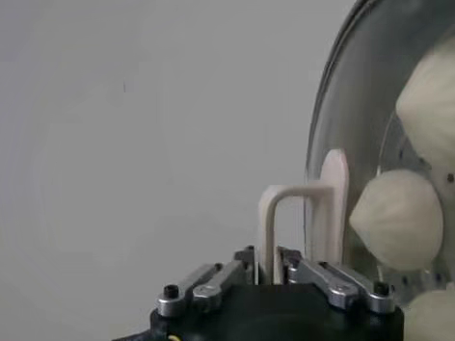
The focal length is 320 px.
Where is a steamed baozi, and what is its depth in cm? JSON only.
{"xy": [395, 218], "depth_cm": 22.5}
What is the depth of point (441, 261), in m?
0.222
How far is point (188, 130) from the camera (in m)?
0.497
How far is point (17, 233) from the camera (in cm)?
51.1
